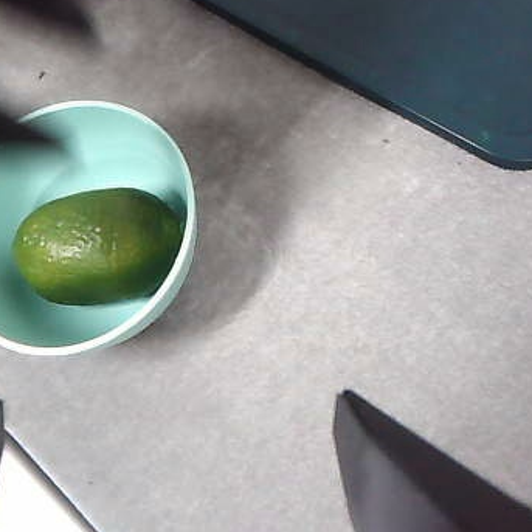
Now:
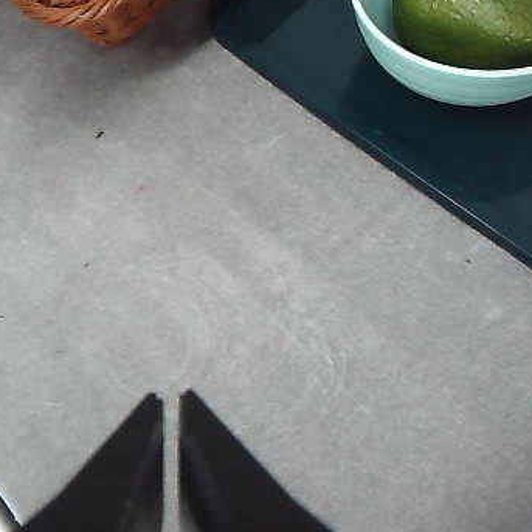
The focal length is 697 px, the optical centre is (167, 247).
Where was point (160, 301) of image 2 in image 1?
hidden
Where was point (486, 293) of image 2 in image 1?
[404, 168]
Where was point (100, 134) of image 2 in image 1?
[42, 75]
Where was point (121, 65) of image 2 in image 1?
hidden
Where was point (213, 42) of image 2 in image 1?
out of view
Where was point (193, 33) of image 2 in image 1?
out of view
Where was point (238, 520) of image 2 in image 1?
on the gripper
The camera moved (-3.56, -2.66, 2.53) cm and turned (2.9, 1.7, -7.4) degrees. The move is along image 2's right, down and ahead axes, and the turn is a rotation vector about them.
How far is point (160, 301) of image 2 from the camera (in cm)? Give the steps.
Same point in image 1: hidden, so can't triangulate
Depth by eye ≈ 33.7 cm
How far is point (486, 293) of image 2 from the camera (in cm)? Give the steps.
Same point in image 1: (404, 168)
Lens distortion: small
Corrected for the turn = (404, 168) rotated by (-2.9, -1.7, 7.4) degrees = (386, 233)
Parallax in x = 386 − 486 = -100 px
Pixels from centre = 386 − 167 = 219 px
Depth = (focal length × move right − pixels from centre × move ahead) ÷ parallax = (697 × (-3.56) − 219 × 2.53) ÷ (-100) = (-2481.32 − 554.07) ÷ (-100) = -3035.39 ÷ (-100) = 30.4 cm
